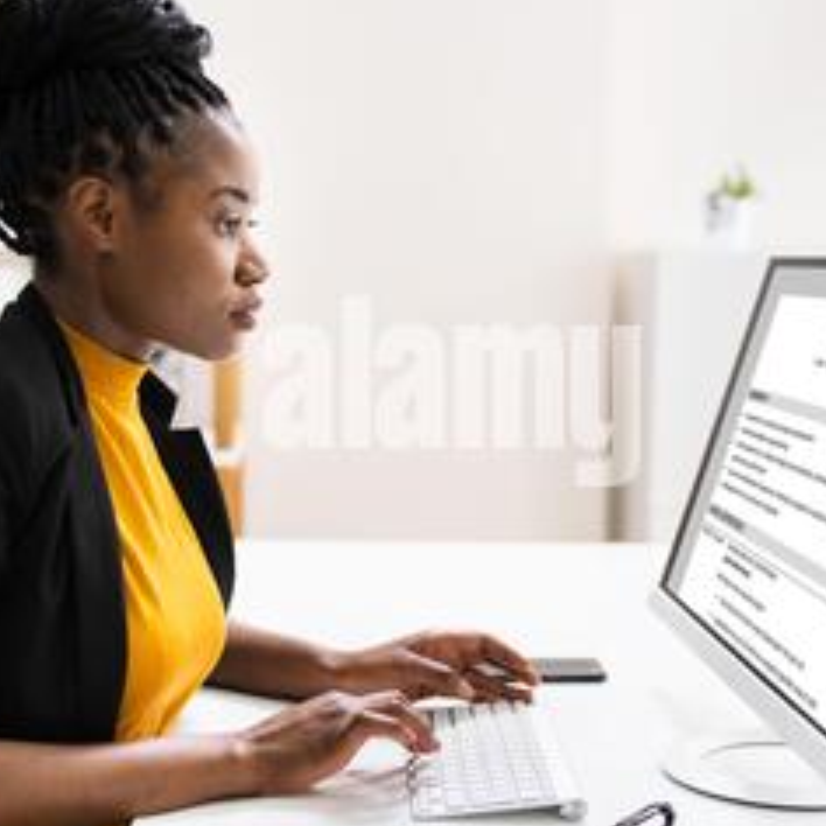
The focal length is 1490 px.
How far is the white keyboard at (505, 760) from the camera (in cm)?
113.3
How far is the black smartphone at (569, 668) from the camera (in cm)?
141.4
